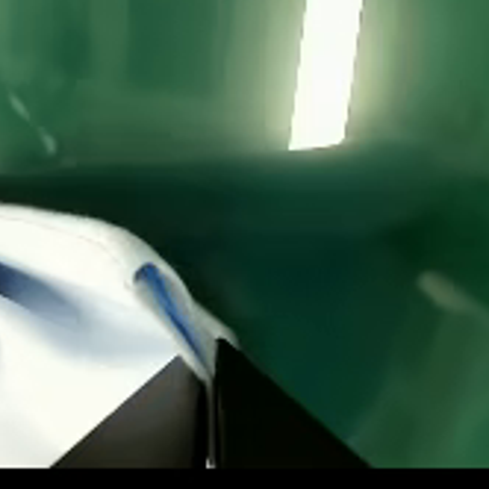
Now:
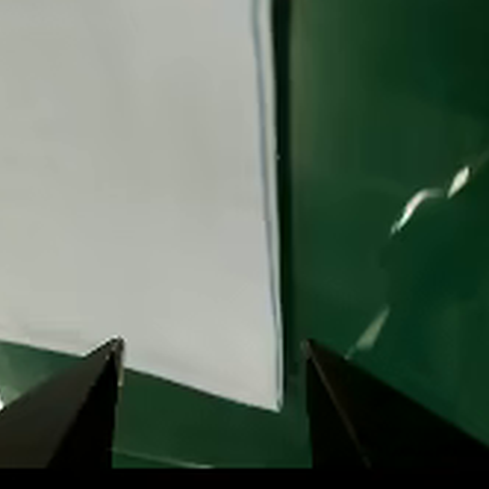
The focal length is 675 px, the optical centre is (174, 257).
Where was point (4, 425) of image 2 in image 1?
on the gripper
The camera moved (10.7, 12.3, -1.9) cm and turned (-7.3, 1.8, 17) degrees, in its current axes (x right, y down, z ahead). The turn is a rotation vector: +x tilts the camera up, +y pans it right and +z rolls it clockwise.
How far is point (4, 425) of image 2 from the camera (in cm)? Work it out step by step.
In image 1: it moves with the camera, so can't triangulate
Depth ≈ 11.6 cm
